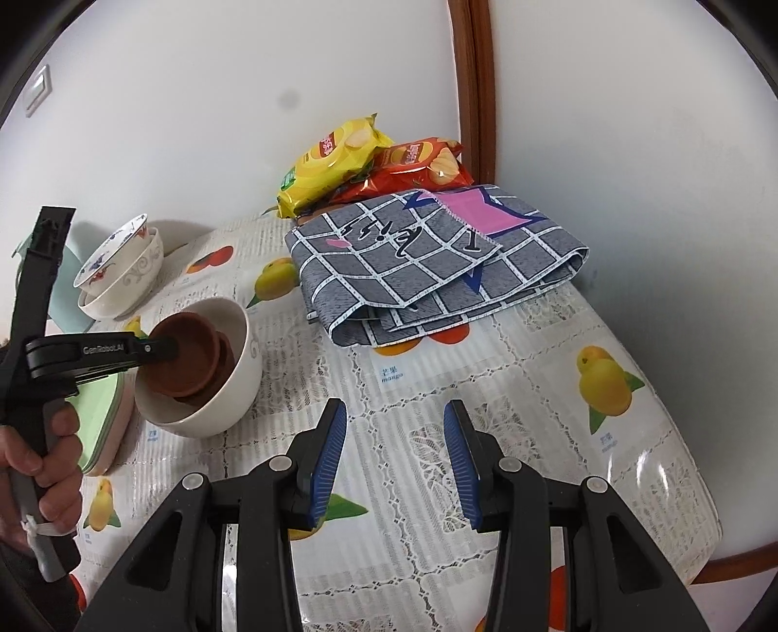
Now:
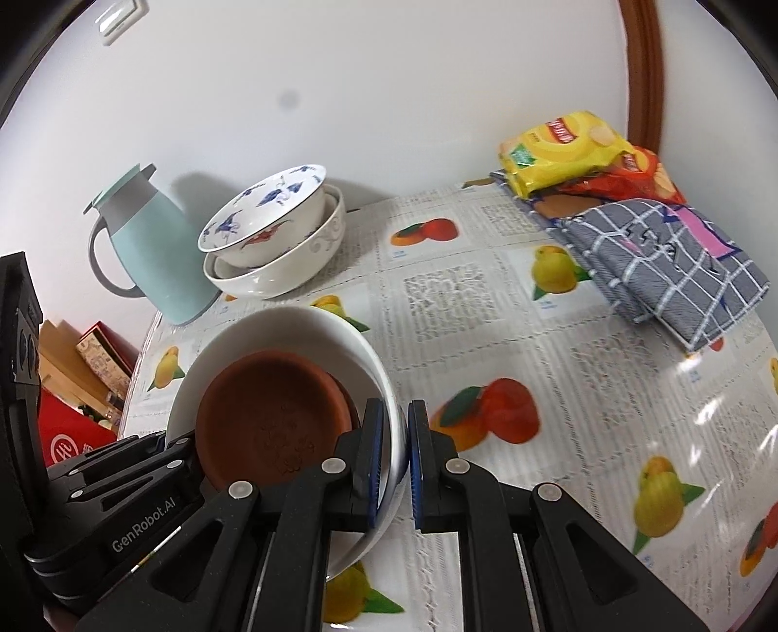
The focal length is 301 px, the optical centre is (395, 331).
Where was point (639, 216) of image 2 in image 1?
[370, 210]
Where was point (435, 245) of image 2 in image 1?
[208, 270]
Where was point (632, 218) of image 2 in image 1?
[360, 213]
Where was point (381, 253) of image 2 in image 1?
[177, 280]
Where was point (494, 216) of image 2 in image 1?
[265, 238]
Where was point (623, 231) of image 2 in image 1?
[340, 230]
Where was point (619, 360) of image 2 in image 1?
[285, 357]
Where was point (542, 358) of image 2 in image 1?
hidden
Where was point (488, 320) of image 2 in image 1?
hidden
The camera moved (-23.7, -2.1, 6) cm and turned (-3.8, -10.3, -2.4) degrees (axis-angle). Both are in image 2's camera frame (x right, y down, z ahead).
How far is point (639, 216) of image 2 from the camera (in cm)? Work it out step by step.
In image 1: (370, 210)
Lens distortion: too large to triangulate
Depth by eye ≈ 23.1 cm
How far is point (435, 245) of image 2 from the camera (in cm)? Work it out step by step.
In image 1: (208, 270)
Lens distortion: too large to triangulate
Depth by eye ≈ 33.2 cm
